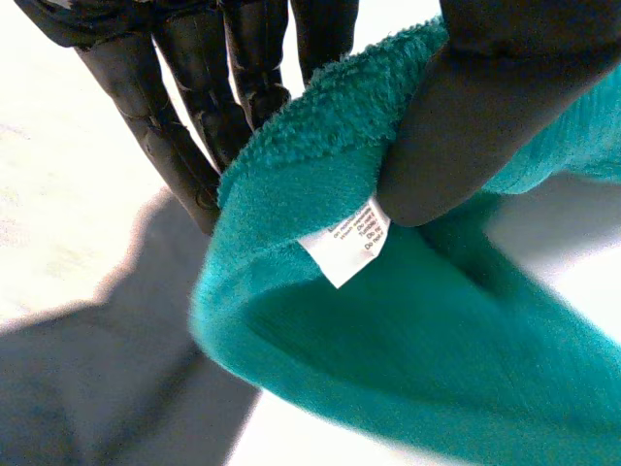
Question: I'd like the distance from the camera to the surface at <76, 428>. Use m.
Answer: 0.225

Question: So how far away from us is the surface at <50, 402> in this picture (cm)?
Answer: 23.0

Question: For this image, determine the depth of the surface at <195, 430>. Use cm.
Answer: 23.7

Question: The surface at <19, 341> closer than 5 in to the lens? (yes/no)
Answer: No.

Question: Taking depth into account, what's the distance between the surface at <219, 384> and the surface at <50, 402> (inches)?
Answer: 4.0

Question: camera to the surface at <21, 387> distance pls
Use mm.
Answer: 233

